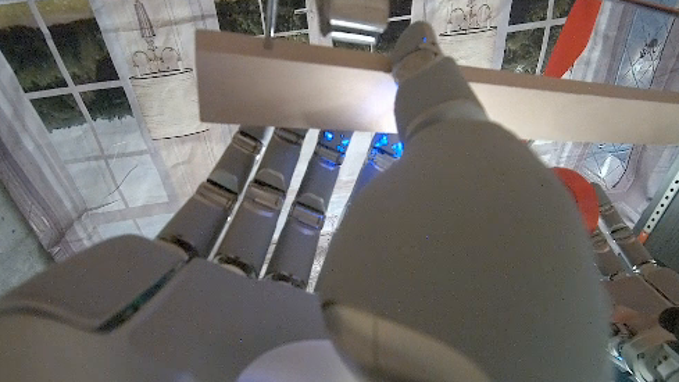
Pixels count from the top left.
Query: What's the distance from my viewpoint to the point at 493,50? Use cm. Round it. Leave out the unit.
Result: 64
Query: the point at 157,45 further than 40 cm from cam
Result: yes
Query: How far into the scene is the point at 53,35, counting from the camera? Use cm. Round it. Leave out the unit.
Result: 48
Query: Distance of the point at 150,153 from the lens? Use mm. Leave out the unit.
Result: 597
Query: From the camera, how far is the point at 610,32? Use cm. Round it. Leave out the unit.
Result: 69
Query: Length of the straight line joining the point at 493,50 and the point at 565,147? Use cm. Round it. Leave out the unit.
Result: 31
